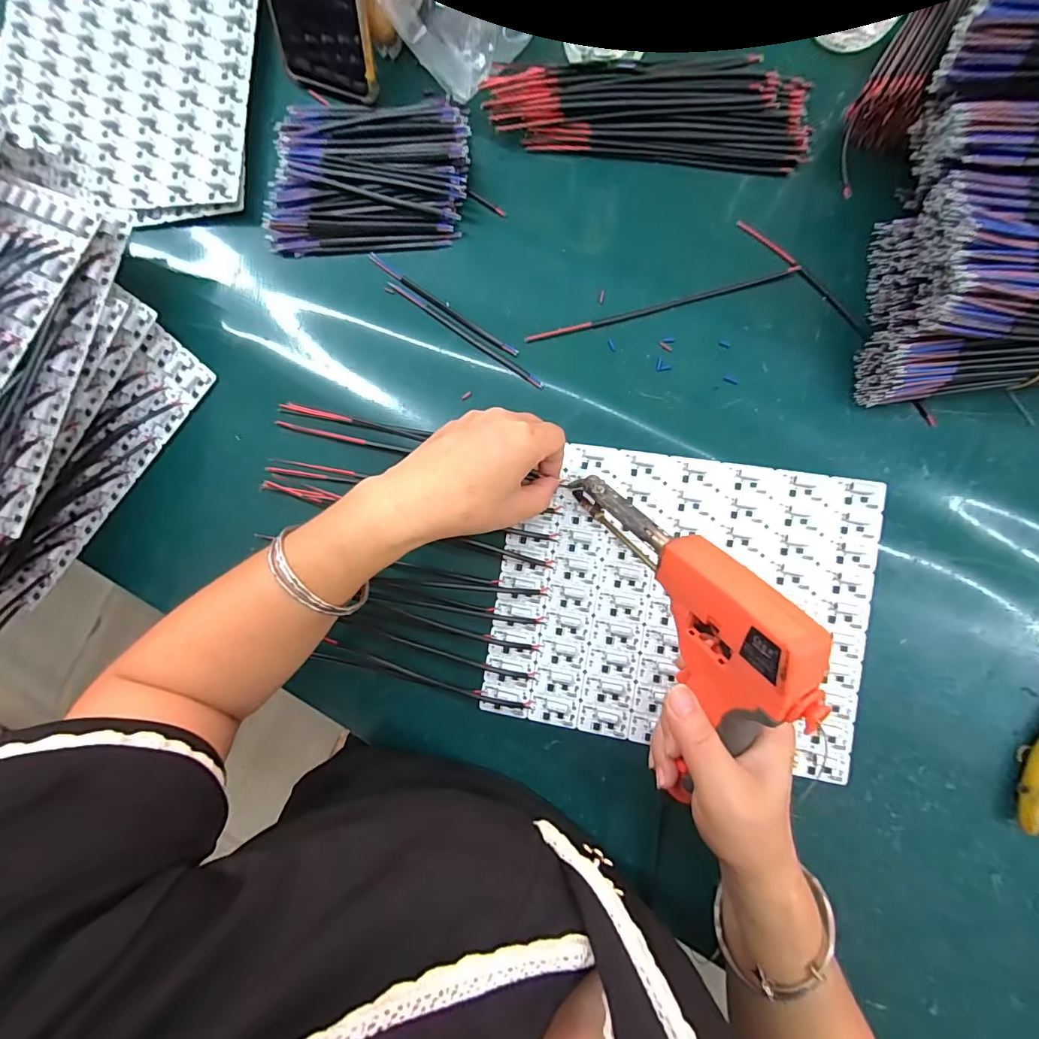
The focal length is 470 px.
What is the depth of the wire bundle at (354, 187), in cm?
36.3
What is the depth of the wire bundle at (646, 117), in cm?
33.9
